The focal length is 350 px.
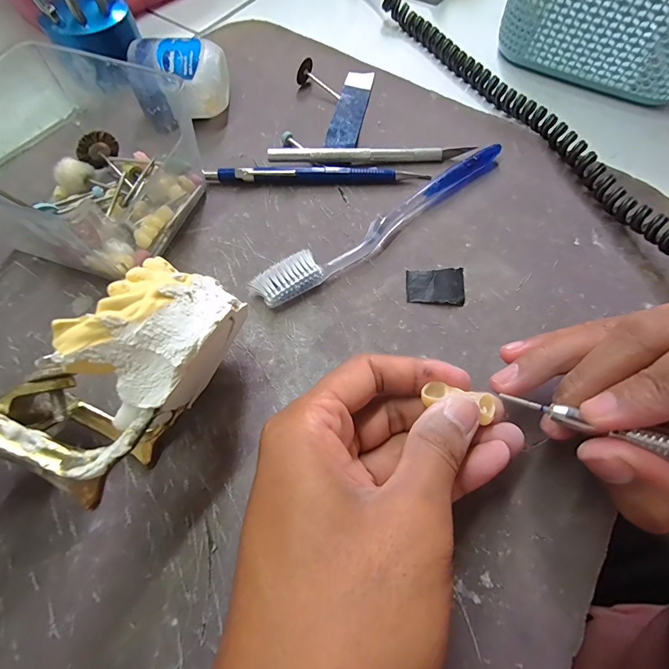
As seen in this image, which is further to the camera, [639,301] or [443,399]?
[639,301]

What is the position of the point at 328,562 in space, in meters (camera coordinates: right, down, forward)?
(-0.002, 0.055, 0.083)

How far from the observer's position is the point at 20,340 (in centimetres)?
17.7

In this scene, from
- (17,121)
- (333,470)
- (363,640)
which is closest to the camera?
(363,640)

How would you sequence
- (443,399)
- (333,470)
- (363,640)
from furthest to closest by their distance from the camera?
(443,399) → (333,470) → (363,640)

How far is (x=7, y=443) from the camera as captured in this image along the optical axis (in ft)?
0.34

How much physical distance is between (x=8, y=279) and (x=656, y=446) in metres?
0.30

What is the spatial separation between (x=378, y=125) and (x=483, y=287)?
0.15 meters

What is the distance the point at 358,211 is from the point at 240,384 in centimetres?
12.8

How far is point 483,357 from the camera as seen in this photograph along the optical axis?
0.594ft

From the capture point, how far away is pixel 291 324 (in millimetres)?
185

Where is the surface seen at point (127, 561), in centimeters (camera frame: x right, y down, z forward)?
(-8.3, 9.1, 13.9)

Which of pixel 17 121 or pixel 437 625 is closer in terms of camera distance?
pixel 437 625

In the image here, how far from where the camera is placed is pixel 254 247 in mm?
205

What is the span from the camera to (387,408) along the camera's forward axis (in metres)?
0.15

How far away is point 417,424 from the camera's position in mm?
129

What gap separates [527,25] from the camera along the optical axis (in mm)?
259

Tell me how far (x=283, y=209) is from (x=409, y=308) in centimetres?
10.0

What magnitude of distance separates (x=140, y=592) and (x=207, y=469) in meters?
0.05

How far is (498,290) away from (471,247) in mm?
31

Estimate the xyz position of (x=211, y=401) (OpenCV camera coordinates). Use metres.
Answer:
(-0.059, 0.032, 0.166)

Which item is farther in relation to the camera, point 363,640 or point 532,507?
point 532,507

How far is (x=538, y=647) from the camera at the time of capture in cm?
13.3
